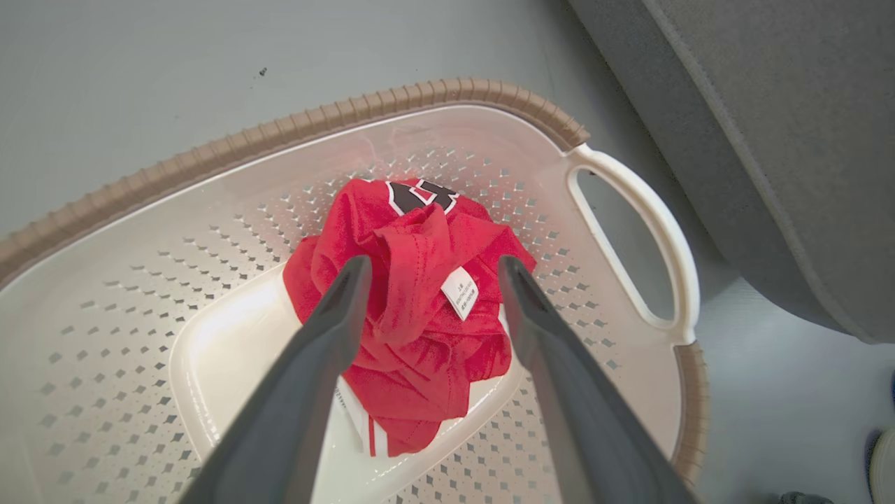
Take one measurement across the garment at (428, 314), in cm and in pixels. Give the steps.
Actual size ≈ 14.3 cm
Endpoints: (336, 196), (478, 379)
Apparent size = √((478 - 336)² + (379 - 196)²) = 232 px
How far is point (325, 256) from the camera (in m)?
0.182
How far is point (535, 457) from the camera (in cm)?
21.0
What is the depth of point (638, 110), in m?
0.350
